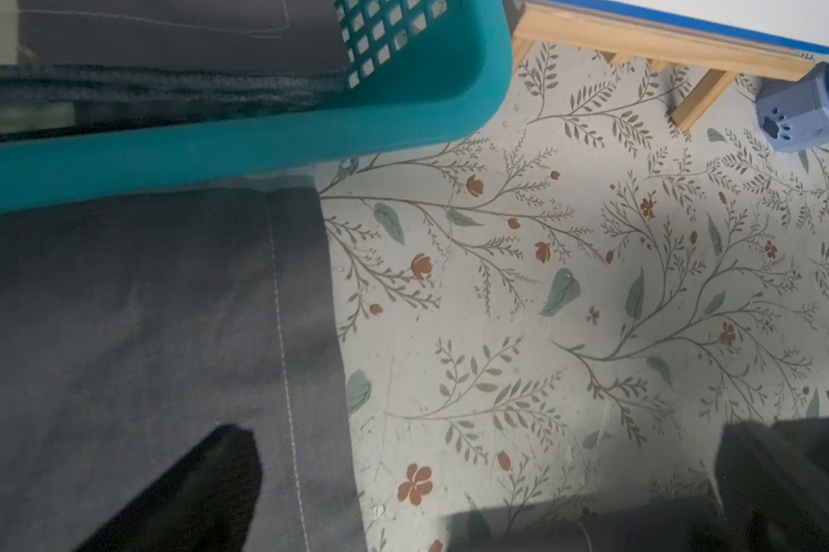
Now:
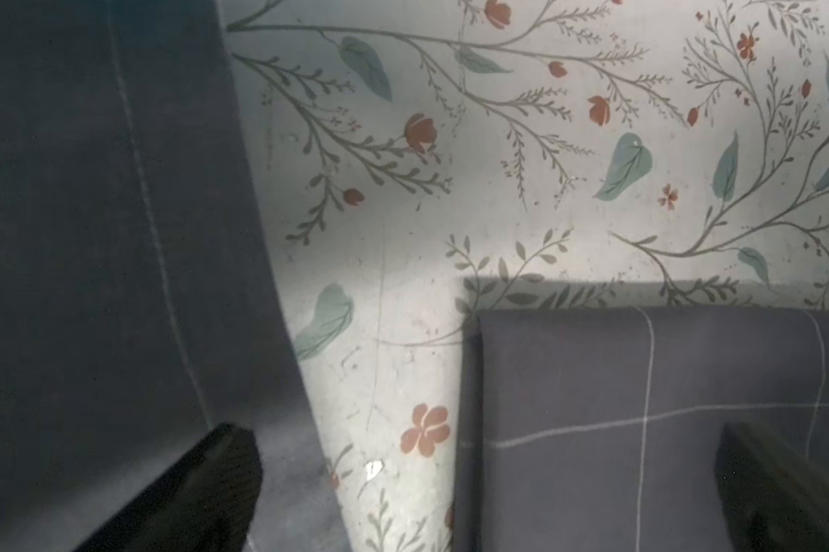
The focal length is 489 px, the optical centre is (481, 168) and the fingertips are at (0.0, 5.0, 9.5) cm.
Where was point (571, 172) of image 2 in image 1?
[523, 295]
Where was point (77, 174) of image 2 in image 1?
[244, 292]
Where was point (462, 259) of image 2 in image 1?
[446, 356]
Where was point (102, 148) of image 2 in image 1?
[258, 277]
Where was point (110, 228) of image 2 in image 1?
[257, 323]
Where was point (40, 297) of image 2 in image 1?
[217, 362]
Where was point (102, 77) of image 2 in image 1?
[263, 238]
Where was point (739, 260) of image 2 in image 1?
[648, 365]
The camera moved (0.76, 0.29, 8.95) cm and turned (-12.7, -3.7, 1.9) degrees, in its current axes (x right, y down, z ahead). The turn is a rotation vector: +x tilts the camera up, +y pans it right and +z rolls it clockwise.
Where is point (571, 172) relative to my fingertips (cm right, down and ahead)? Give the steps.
Same point in image 1: (523, 295)
Lens distortion: small
Corrected for the turn = (523, 295) rotated by (12.7, 3.7, -1.9) degrees = (556, 182)
Disparity in x = 556 - 571 = -15 px
Pixels from centre = 556 - 481 = 75 px
Depth = (focal length × move right - pixels from centre × move ahead) / disparity = (489 × 0.76 - 75 × 8.95) / (-15) = (371.64 - 671.25) / (-15) = -299.61 / (-15) = 20.0 cm
Right of the camera = (x - centre x) × depth / focal length = (571 - 481) × 20.0 / 489 = 3.7 cm
Down from the camera = (y - centre y) × depth / focal length = (172 - 168) × 20.0 / 489 = 0.2 cm
Offset = (right, down, depth) - fingertips = (3.7, 0.2, 20.0) - (0.0, 5.0, 9.5) = (3.7, -4.8, 10.5) cm
Between the fingers? no
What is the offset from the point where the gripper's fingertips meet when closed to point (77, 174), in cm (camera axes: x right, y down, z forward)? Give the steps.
Same point in image 1: (244, 292)
Lens distortion: small
Corrected for the turn = (244, 292) rotated by (12.7, 3.7, -1.9) degrees = (291, 186)
Disparity in x = 291 - 77 = 214 px
Pixels from centre = 291 - 481 = -190 px
Depth = (focal length × move right - pixels from centre × move ahead) / disparity = (489 × 0.76 - (-190) × 8.95) / 214 = (371.64 - (-1700.5)) / 214 = 2072.14 / 214 = 9.7 cm
Right of the camera = (x - centre x) × depth / focal length = (77 - 481) × 9.7 / 489 = -8.0 cm
Down from the camera = (y - centre y) × depth / focal length = (174 - 168) × 9.7 / 489 = 0.1 cm
Offset = (right, down, depth) - fingertips = (-8.0, 0.1, 9.7) - (0.0, 5.0, 9.5) = (-8.0, -4.9, 0.2) cm
Between the fingers? no
